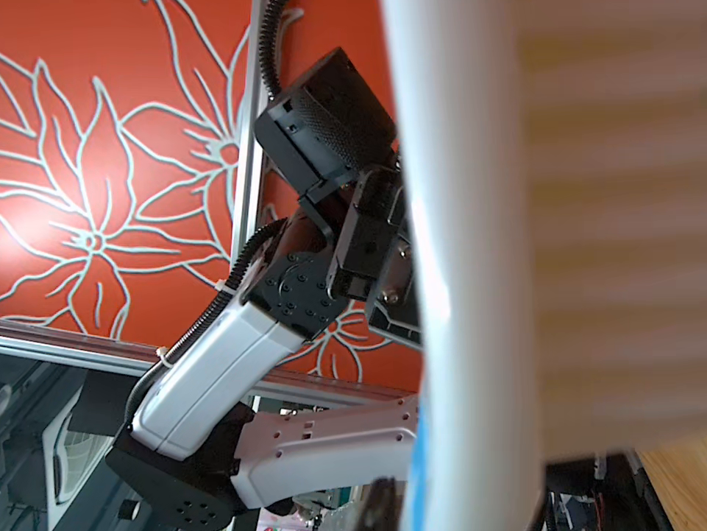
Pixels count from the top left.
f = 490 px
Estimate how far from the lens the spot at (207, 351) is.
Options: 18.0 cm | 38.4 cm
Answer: 38.4 cm
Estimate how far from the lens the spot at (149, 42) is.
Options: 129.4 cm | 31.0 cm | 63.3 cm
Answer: 63.3 cm
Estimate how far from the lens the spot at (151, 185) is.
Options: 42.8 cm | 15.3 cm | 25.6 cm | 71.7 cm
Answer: 71.7 cm
